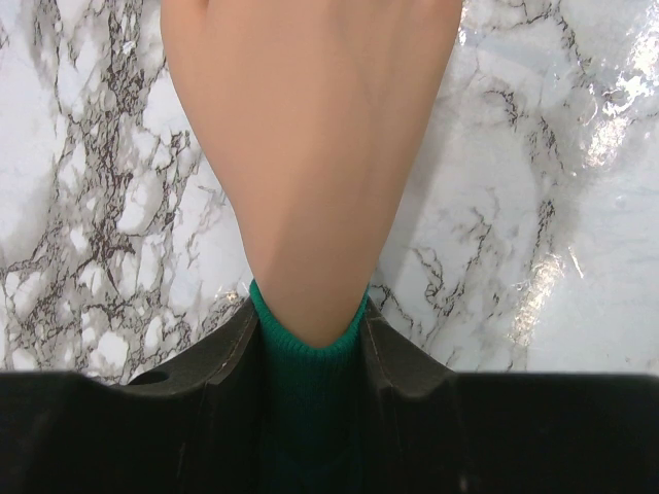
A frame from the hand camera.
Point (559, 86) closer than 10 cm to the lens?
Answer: No.
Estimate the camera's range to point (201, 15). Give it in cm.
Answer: Approximately 10.8 cm.
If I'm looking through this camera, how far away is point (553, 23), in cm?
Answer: Approximately 16.7 cm.
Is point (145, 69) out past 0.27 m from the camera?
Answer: No.
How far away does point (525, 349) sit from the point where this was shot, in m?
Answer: Approximately 0.185 m.
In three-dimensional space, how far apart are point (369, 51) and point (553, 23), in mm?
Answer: Approximately 114 mm.
